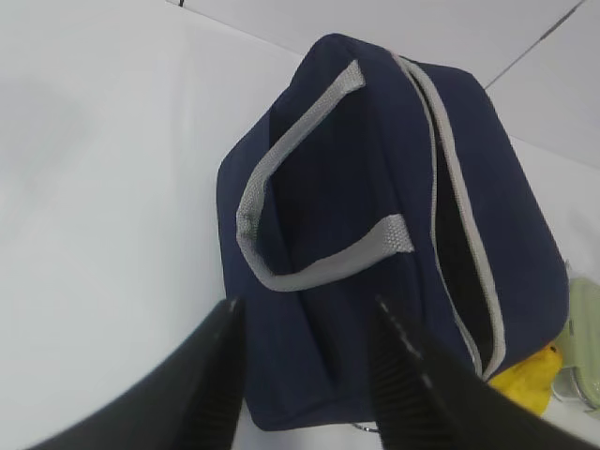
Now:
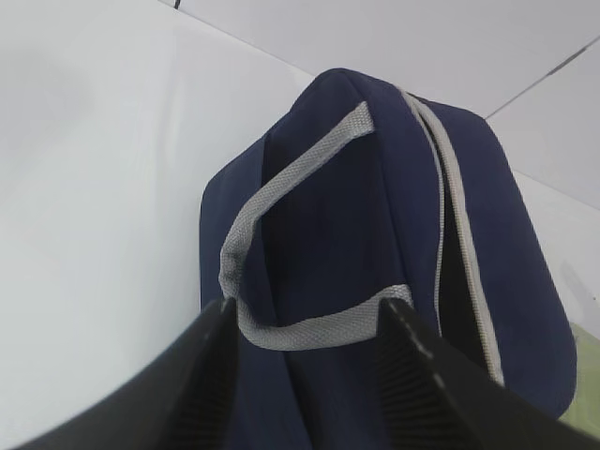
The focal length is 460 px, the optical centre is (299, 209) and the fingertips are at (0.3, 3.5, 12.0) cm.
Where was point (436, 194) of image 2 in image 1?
[427, 139]
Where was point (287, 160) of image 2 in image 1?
[290, 123]
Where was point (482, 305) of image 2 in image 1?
[475, 235]
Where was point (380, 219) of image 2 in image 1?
[376, 161]
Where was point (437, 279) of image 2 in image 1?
[433, 216]
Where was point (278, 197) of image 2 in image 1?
[284, 156]
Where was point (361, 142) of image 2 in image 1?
[354, 97]
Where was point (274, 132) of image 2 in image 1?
[278, 104]
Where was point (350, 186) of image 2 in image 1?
[347, 137]
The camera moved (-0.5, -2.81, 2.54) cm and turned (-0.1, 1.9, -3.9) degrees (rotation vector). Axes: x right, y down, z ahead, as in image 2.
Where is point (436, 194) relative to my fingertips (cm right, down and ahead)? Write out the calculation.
Match in image 1: (427, 139)
Lens distortion: small
Without the rotation = (427, 139) rotated by (0.1, -1.9, 3.9) degrees = (415, 147)
Parallax in y = 147 - 194 = -47 px
Pixels from centre = 147 - 209 = -62 px
Depth = (focal length * move down - pixels from centre * move ahead) / parallax = (460 * (-2.81) - (-62) * 2.54) / (-47) = (-1292.6 - (-157.48)) / (-47) = -1135.12 / (-47) = 24.2 cm
Right of the camera = (x - centre x) * depth / focal length = (436 - 299) * 24.2 / 460 = 7.2 cm
Down from the camera = (y - centre y) * depth / focal length = (194 - 209) * 24.2 / 460 = -0.8 cm
Offset = (right, down, depth) - fingertips = (7.2, -0.8, 24.2) - (0.3, 3.5, 12.0) = (6.9, -4.3, 12.2) cm
Between the fingers? no
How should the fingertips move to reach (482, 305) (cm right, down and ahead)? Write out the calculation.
Match in image 1: (475, 235)
Lens distortion: small
Without the rotation = (475, 235) rotated by (0.1, -1.9, 3.9) degrees = (456, 245)
Parallax in y = 245 - 305 = -60 px
Pixels from centre = 245 - 209 = 36 px
Depth = (focal length * move down - pixels from centre * move ahead) / parallax = (460 * (-2.81) - 36 * 2.54) / (-60) = (-1292.6 - 91.44) / (-60) = -1384.04 / (-60) = 23.1 cm
Right of the camera ~ 9.0 cm
Down from the camera ~ 4.7 cm
Offset = (right, down, depth) - fingertips = (9.0, 4.7, 23.1) - (0.3, 3.5, 12.0) = (8.7, 1.2, 11.1) cm
Between the fingers? no
